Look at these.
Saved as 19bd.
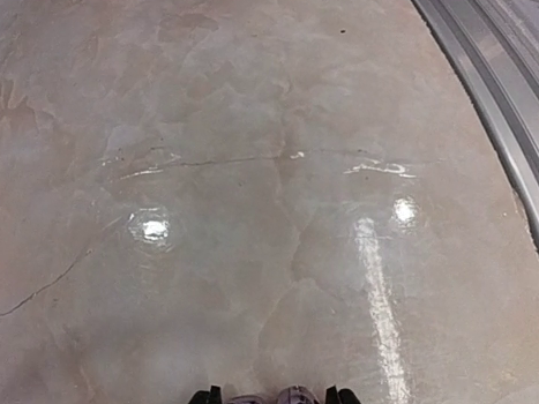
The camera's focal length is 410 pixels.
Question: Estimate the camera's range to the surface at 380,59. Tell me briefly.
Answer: Somewhere near 0.176 meters.

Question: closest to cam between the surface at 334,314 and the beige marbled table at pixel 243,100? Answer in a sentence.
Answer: The surface at 334,314 is the nearer one.

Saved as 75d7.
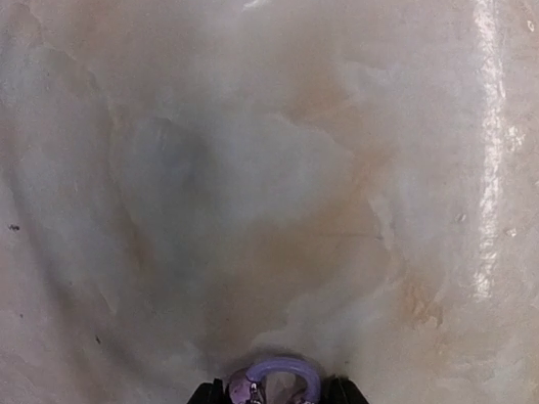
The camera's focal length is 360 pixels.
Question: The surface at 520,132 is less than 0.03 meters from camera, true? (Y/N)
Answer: N

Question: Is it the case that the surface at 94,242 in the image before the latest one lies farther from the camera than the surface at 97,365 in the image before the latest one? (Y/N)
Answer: Y

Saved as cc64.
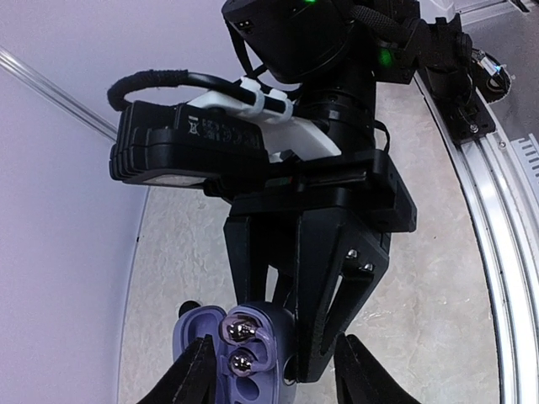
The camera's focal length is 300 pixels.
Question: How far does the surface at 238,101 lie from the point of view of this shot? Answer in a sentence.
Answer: I'd estimate 0.097 meters.

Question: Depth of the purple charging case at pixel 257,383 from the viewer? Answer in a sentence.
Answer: The purple charging case at pixel 257,383 sits about 0.110 meters away.

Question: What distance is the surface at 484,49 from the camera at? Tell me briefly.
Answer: Roughly 0.368 meters.

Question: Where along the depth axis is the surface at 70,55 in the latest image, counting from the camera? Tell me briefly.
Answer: Estimated at 0.532 meters.

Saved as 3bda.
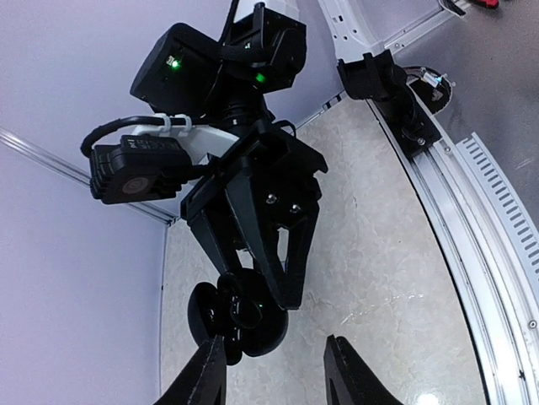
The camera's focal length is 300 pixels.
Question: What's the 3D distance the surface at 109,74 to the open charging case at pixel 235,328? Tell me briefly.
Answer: Roughly 0.652 meters.

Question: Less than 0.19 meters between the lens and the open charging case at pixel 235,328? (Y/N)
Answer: Y

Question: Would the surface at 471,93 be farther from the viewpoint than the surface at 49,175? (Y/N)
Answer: N

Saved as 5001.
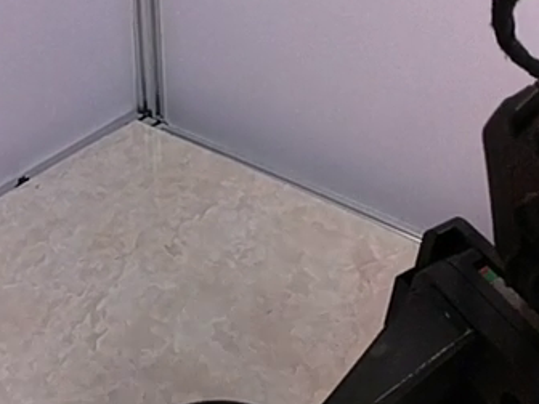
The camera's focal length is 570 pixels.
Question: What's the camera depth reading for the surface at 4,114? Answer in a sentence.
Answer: I'd estimate 0.659 meters.

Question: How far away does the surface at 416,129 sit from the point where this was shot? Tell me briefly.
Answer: Maybe 0.648 meters.

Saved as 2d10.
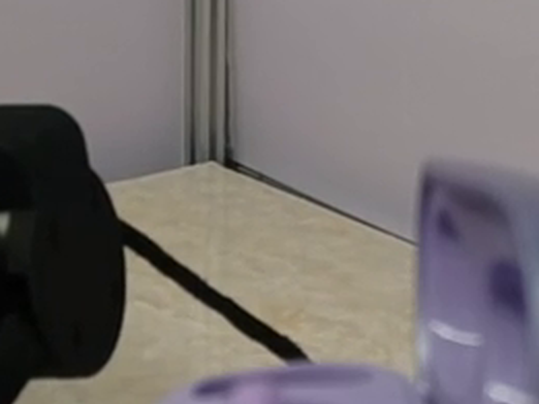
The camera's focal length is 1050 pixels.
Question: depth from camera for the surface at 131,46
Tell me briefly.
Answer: Maybe 0.984 meters.

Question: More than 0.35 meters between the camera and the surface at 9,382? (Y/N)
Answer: N

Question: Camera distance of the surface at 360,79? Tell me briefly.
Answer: Maybe 0.883 meters.

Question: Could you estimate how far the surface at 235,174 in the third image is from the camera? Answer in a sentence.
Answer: The camera is 0.099 meters from the surface at 235,174 in the third image.

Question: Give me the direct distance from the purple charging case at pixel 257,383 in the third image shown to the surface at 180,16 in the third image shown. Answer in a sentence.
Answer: It's about 0.610 meters.

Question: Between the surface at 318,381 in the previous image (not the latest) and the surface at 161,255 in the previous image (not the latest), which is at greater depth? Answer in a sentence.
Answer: That's the surface at 161,255 in the previous image (not the latest).

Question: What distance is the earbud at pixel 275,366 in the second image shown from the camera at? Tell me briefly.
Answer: Depth: 0.090 meters.

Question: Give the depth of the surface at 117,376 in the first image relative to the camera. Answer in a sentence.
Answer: It's 0.101 meters away.

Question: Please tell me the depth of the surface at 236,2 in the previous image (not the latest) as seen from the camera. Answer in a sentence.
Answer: It's about 0.707 meters away.

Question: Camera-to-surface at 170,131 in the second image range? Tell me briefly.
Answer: About 0.079 meters.

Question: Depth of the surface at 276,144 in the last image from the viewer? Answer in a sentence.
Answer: That's 0.991 meters.

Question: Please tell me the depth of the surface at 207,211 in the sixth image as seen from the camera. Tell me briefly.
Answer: About 0.885 meters from the camera.

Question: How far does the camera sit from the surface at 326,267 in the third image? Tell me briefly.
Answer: 0.114 meters from the camera.

